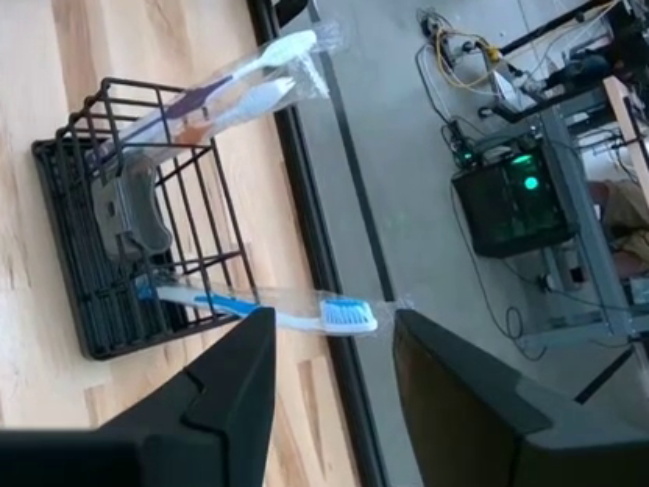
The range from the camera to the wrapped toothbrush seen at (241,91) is 0.3 metres.
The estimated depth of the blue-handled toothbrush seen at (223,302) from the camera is 0.3 metres.
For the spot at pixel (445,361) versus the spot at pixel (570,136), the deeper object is the spot at pixel (570,136).
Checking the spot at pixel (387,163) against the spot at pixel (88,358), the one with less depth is the spot at pixel (88,358).
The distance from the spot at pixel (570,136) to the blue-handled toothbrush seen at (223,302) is 3.1 metres.
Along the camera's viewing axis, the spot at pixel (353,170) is 2.2 metres out.
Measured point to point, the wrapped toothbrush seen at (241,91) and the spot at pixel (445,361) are 0.2 metres apart.
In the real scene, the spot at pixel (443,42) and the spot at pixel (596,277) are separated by 1.7 metres, point to point.
